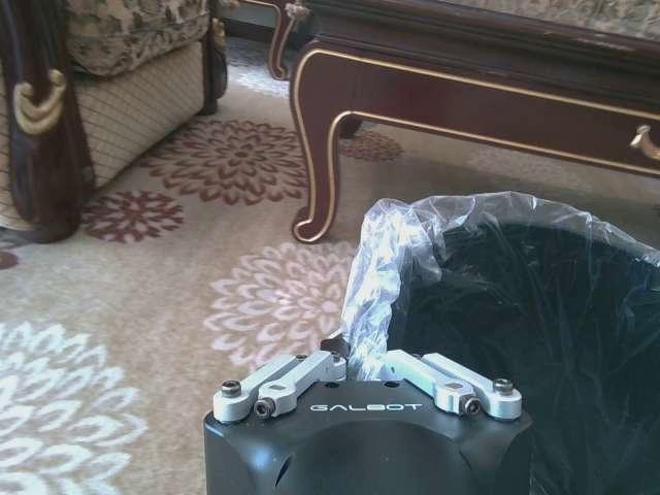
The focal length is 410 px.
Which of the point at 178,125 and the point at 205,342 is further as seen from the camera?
the point at 178,125

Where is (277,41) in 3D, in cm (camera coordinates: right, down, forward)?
(-24.0, -95.8, 182.3)

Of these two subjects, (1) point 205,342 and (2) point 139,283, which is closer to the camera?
(1) point 205,342

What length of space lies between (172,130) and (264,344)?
0.803m

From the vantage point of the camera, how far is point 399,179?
1247 mm

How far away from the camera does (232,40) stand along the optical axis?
238.7 cm

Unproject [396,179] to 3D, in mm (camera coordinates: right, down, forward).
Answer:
(200, -226, 1243)

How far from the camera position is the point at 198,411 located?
0.564 meters

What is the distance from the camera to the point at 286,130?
1.426 m

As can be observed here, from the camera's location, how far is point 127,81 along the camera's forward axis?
897 millimetres

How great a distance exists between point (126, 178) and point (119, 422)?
67.9 centimetres

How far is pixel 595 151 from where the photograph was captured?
28.08 inches

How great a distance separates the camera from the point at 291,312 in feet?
2.433

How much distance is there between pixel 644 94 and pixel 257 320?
73.9cm

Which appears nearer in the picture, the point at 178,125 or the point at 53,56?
the point at 53,56

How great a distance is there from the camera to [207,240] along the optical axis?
0.872 meters

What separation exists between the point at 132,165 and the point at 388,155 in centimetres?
79.5

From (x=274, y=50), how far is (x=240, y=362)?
5.382 feet

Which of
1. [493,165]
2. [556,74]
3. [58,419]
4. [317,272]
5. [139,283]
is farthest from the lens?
[493,165]

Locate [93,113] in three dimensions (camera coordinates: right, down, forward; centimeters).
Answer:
(-47.7, -28.1, 81.0)

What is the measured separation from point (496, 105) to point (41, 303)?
0.837m

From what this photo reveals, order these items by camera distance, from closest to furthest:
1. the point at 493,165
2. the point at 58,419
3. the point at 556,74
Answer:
the point at 58,419, the point at 556,74, the point at 493,165

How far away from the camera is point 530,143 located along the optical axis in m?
0.723
